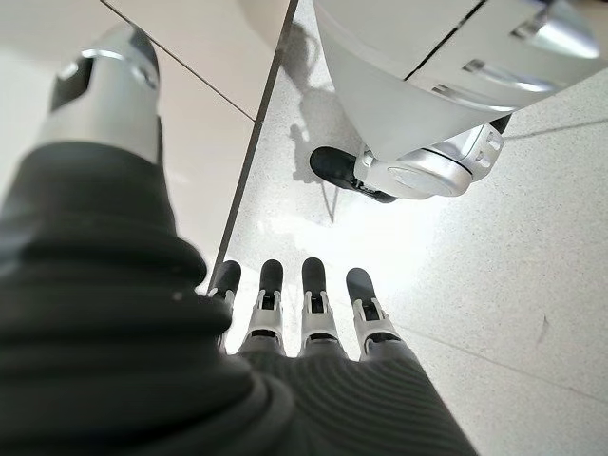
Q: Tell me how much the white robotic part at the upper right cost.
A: Can't tell from the photo
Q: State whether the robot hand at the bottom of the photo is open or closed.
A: Open, with fingers extended
Q: Is the floor @ 475,237 less than 90 cm out from the lens? Answer yes or no.
A: yes
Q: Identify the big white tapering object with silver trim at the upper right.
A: It looks like a white part of a robot, possibly a limb.
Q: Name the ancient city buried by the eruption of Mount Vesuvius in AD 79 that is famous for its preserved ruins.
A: Pompeii
